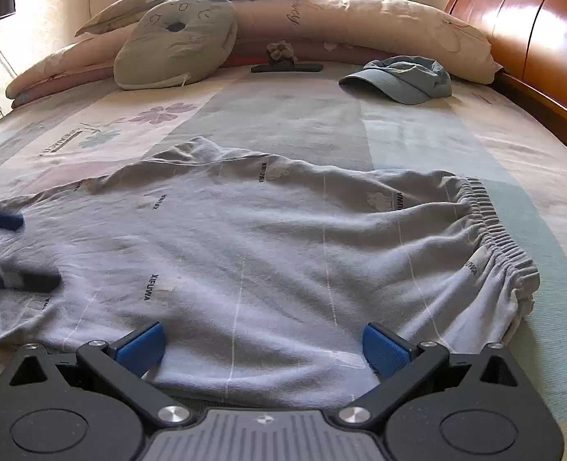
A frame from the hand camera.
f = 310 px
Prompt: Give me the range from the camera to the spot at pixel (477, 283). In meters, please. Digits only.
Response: 0.142

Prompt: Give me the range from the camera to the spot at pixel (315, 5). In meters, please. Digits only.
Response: 0.656

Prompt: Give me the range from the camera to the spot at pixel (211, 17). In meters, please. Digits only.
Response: 0.596

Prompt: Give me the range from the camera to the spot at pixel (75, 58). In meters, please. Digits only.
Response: 0.800

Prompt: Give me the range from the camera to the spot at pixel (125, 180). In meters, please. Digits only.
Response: 0.251

